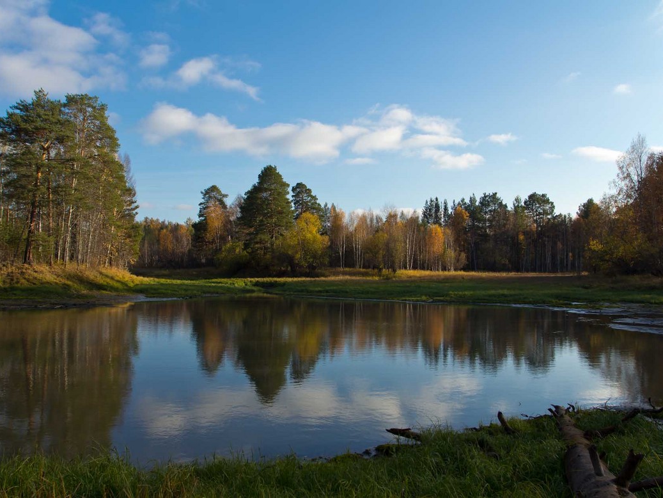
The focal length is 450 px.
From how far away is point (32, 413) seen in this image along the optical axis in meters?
7.99

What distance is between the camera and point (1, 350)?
13429mm

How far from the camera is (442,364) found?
42.1 feet

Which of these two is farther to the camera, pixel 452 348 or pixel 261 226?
pixel 261 226

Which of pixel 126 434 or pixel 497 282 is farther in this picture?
pixel 497 282

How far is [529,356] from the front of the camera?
46.0ft

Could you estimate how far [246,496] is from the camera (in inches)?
169

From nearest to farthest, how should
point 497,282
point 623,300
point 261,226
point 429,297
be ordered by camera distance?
point 623,300 → point 429,297 → point 497,282 → point 261,226

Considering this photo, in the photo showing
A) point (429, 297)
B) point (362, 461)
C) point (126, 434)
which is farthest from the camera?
point (429, 297)

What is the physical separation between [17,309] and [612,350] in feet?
89.6

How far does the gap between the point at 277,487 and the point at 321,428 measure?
117 inches

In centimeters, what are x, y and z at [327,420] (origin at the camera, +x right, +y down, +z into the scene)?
(-7, 301, 793)

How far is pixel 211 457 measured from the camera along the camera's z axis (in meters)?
6.19

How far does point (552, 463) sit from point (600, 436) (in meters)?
1.55

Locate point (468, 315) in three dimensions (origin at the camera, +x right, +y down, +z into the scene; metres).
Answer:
(7.71, 3.77, 25.57)

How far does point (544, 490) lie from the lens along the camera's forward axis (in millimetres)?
4333

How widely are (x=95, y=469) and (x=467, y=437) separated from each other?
464 centimetres

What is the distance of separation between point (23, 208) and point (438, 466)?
41105 mm

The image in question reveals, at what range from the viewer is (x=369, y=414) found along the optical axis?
835 cm

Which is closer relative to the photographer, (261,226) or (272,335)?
(272,335)

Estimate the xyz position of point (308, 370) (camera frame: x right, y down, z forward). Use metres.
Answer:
(-0.61, 3.21, 11.97)

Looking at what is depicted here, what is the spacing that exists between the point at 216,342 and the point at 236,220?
62.1 m

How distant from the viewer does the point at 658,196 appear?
41644mm
